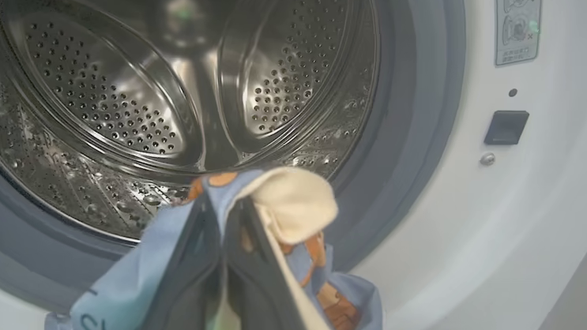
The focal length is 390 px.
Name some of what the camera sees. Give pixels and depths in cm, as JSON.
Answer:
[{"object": "open drum", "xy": [171, 55], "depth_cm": 49.9}]

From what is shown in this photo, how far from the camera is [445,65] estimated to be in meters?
0.218

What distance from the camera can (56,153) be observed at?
19.66 inches

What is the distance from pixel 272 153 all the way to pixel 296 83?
11.0cm

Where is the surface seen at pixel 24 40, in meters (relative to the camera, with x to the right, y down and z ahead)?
(-0.352, -0.162, 0.447)

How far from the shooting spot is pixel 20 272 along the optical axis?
0.234 m

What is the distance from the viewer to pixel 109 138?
1.775 ft

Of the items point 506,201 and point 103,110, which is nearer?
point 506,201

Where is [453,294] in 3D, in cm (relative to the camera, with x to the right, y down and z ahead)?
(11.3, 9.3, 30.9)

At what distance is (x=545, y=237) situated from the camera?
28.9cm

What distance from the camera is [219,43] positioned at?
0.504 meters

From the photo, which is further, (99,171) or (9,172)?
(99,171)

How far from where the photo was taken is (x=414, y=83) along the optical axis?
0.739 feet

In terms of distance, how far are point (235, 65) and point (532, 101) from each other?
1.209ft

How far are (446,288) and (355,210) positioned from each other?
0.316 feet

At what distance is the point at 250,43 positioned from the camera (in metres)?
0.516

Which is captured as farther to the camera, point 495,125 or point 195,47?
point 195,47

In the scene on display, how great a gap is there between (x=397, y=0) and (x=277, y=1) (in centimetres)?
32.6
